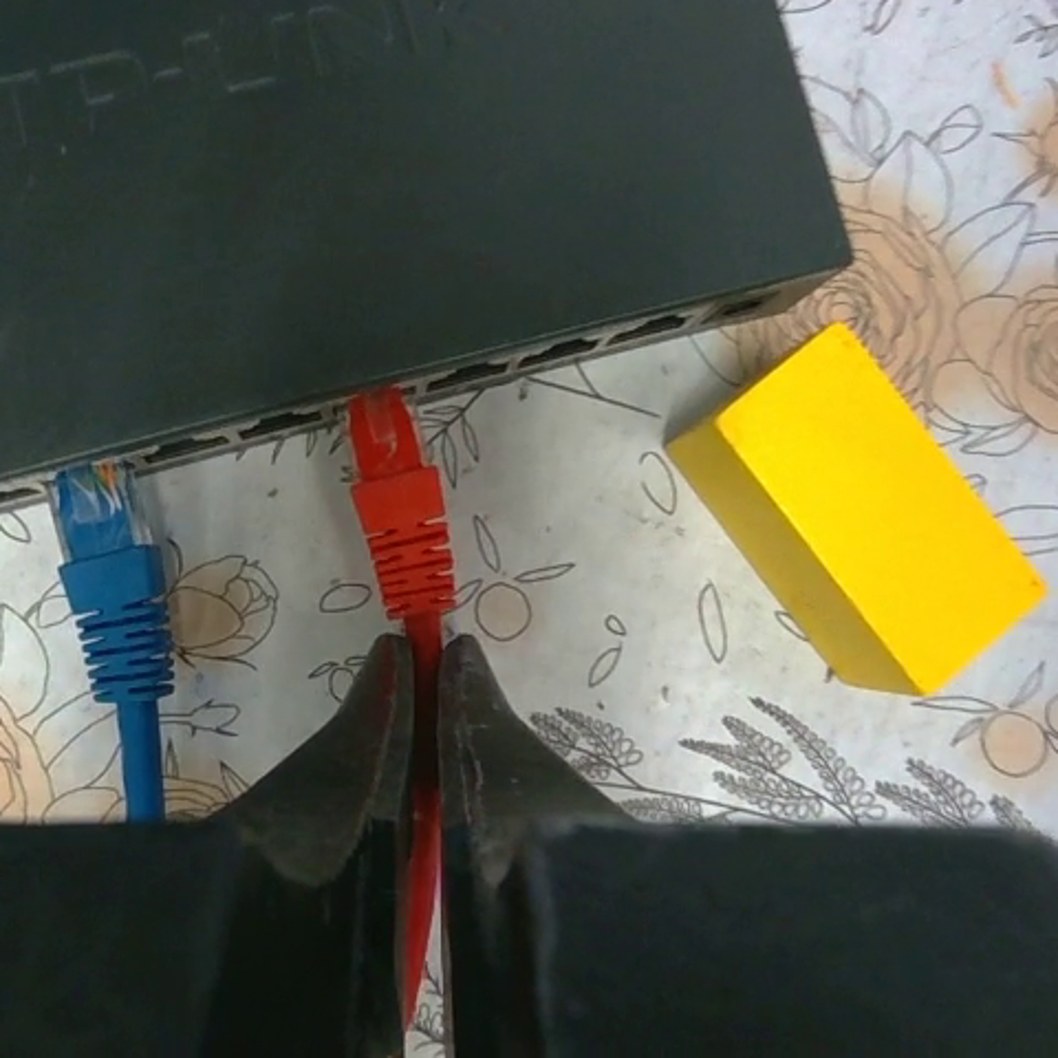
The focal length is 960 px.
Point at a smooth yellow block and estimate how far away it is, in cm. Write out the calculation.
Location: (847, 508)
Edges: (754, 385), (966, 664)
Span in pixels = sqrt((966 - 754)^2 + (664 - 385)^2) = 350 px
Real span: about 5.0 cm
Depth = focal length * real span / span in pixels = 960 * 5.0 / 350 = 13.7 cm
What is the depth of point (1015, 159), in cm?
16.5
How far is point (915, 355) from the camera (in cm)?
16.2
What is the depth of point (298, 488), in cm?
15.4
